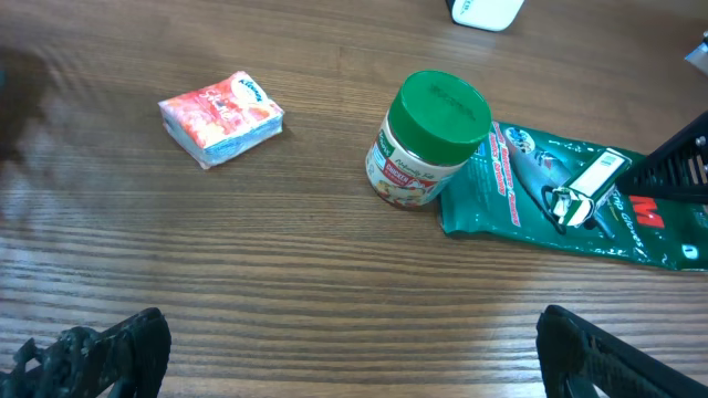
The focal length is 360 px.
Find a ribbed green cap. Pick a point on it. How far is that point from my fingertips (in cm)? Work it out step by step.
Where the fingertips would meet: at (351, 326), depth ≈ 9.5 cm
Ribbed green cap: at (438, 114), depth ≈ 22.9 cm
Ahead = object depth − fingertip depth = 22.9 − 9.5 = 13.4 cm
Right of the fingertips ≈ 5.4 cm
Down from the fingertips ≈ -8.8 cm
Straight-line distance = √(ahead² + right² + down²) = √(13.4² + 5.4² + (-8.8)²) = 16.9 cm
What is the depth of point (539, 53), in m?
0.47
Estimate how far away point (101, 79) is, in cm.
27.9
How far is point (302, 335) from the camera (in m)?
0.22
